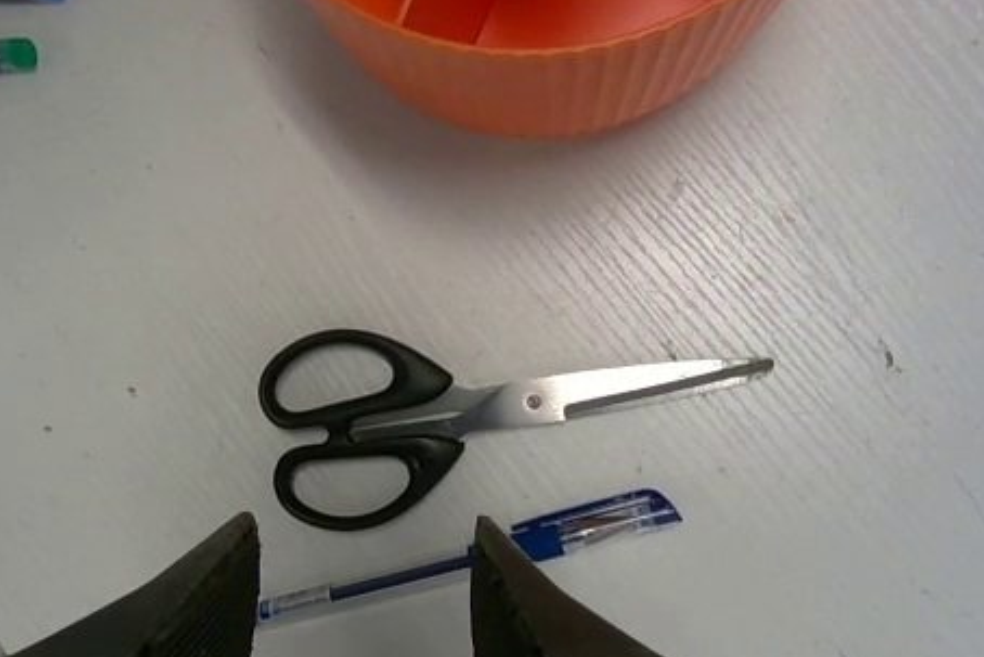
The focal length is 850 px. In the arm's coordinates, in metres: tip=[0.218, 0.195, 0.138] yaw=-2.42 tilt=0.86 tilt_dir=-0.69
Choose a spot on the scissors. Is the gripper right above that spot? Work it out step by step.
Scissors: pixel (415, 423)
Spot straight below the gripper: (448, 478)
Gap right in the picture: about -0.010 m
Gap up in the picture: about 0.017 m
Picture right, in the arm's axes = (cos(yaw), sin(yaw)) = (cos(-2.42), sin(-2.42)) = (-0.751, -0.661)
Picture up, in the arm's axes = (-sin(yaw), cos(yaw)) = (0.661, -0.751)
Move = gap right * picture right + gap up * picture up = -0.010 * (-0.751, -0.661) + 0.017 * (0.661, -0.751) = (0.019, -0.006) m
Target = tip + move = (0.218, 0.195) + (0.019, -0.006) = (0.237, 0.189) m
Distance to move = sqrt(0.019^2 + (-0.006)^2) = 0.01992 m
Lined up (within 0.02 m)? 0.01992 < 0.02, so yes
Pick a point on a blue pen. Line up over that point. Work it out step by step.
Blue pen: pixel (551, 536)
Spot straight below the gripper: (448, 478)
Gap right in the picture: about 0.033 m
Gap up in the picture: about -0.017 m
Picture right, in the arm's axes = (cos(yaw), sin(yaw)) = (cos(-2.42), sin(-2.42)) = (-0.751, -0.661)
Picture up, in the arm's axes = (-sin(yaw), cos(yaw)) = (0.661, -0.751)
Move = gap right * picture right + gap up * picture up = 0.033 * (-0.751, -0.661) + (-0.017) * (0.661, -0.751) = (-0.036, -0.009) m
Target = tip + move = (0.218, 0.195) + (-0.036, -0.009) = (0.182, 0.186) m
Distance to move = sqrt((-0.036)^2 + (-0.009)^2) = 0.037 m
Lined up to begin with (within 0.02 m)? 0.037 >= 0.02, so no
